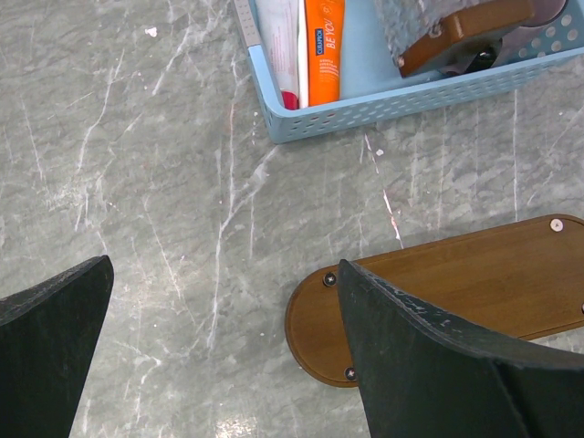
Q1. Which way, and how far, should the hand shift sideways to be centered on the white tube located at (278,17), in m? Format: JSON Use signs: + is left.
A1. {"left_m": -0.042}

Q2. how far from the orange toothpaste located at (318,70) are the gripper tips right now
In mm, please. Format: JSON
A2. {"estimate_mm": 282}

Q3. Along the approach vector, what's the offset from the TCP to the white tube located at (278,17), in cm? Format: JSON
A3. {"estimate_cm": 32.0}

